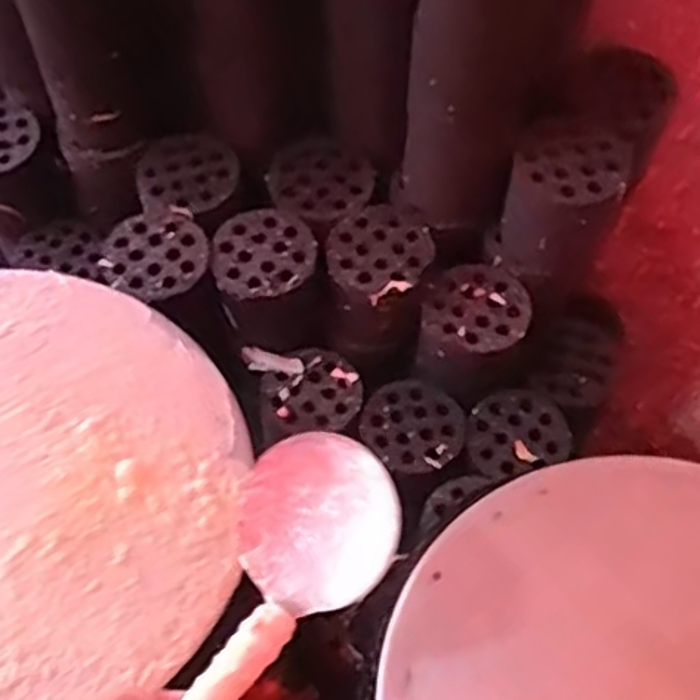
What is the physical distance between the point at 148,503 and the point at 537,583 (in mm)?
260

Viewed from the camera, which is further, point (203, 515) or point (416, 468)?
point (416, 468)

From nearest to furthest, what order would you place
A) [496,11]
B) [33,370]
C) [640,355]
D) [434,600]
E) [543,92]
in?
[434,600], [33,370], [496,11], [543,92], [640,355]

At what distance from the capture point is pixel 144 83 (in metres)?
0.846

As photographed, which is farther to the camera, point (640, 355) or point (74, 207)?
point (640, 355)

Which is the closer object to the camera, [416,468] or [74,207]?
[416,468]

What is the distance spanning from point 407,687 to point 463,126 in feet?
1.548

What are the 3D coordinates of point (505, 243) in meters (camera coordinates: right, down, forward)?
(0.146, -0.097, 0.863)

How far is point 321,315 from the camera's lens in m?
0.833

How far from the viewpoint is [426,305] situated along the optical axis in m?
0.823

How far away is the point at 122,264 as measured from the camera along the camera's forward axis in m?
0.808

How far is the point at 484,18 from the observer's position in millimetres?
689

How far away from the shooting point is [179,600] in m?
0.534

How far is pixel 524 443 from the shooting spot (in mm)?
828

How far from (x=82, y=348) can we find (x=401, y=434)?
31.7 cm

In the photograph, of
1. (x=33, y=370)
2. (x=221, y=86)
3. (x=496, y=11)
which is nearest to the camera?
(x=33, y=370)

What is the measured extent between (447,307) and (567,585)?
0.337 metres

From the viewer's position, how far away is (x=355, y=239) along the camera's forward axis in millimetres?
834

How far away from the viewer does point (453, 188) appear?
0.839 meters

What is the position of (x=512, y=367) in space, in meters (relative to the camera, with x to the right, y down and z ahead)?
(0.157, 0.020, 0.862)

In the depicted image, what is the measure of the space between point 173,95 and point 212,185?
0.090 m

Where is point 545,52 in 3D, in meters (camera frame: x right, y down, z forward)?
(0.153, -0.229, 0.745)

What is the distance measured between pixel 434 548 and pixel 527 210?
14.25 inches
